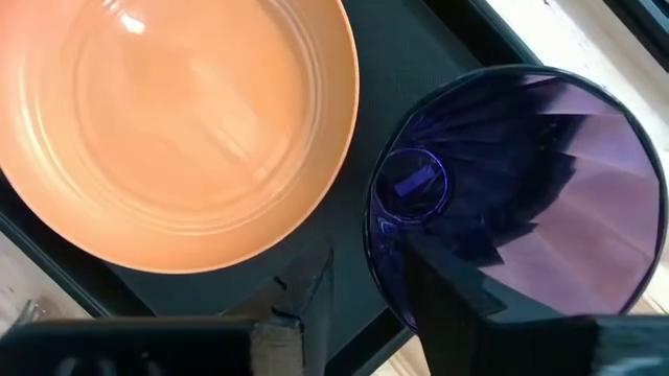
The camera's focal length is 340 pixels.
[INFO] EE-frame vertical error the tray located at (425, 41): 70 mm up
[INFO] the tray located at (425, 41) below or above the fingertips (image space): above
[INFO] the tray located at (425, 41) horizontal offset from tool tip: 52 mm right
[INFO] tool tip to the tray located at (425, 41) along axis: 177 mm
